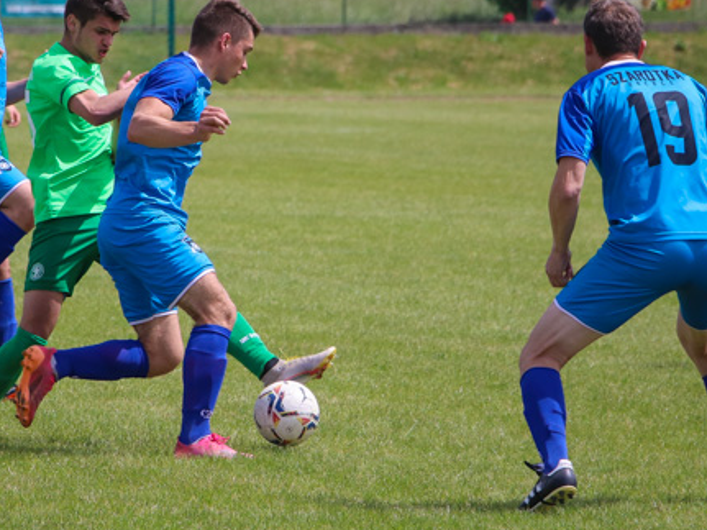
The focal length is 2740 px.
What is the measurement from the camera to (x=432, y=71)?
6702 centimetres

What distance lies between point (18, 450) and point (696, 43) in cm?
6018

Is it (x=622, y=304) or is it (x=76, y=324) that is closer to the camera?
(x=622, y=304)

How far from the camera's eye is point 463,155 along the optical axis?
122ft

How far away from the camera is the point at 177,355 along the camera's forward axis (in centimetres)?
1137

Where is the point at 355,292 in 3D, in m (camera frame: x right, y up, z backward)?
(0.01, -0.19, -18.74)

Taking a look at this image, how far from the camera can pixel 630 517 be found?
9825 mm

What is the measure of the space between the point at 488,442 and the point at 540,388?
204cm

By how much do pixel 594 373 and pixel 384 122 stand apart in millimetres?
33753

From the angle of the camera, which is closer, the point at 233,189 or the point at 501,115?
the point at 233,189

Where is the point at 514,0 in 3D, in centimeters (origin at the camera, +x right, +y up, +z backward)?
(451, 741, -7689)

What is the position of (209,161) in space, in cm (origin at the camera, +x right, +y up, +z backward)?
(-186, 133, -3522)

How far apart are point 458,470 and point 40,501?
6.17ft

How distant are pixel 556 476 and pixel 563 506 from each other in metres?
0.35

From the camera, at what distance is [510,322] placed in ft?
56.3

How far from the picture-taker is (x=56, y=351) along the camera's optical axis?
1128 centimetres

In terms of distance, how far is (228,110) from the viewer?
49305mm

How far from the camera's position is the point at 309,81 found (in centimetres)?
6440

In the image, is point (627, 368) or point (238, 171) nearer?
point (627, 368)

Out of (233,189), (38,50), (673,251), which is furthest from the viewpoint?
(38,50)

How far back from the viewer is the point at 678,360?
15512mm

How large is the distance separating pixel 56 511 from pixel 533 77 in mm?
57322

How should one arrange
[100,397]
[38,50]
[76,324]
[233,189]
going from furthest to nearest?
[38,50] > [233,189] > [76,324] > [100,397]
